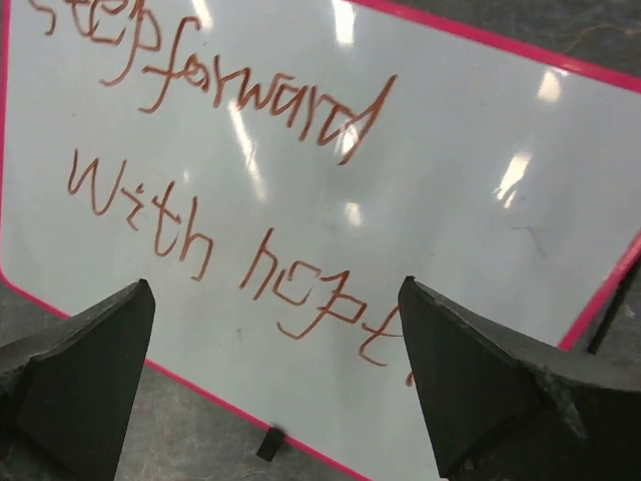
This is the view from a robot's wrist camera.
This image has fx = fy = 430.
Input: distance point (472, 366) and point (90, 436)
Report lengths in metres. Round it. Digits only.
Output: 0.09
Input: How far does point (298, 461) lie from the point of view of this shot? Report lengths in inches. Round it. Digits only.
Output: 14
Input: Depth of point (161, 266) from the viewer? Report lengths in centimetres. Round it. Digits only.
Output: 31
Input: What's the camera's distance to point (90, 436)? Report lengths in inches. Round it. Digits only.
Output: 4
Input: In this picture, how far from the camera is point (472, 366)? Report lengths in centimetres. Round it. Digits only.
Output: 10
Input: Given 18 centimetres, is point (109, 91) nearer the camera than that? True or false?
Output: false
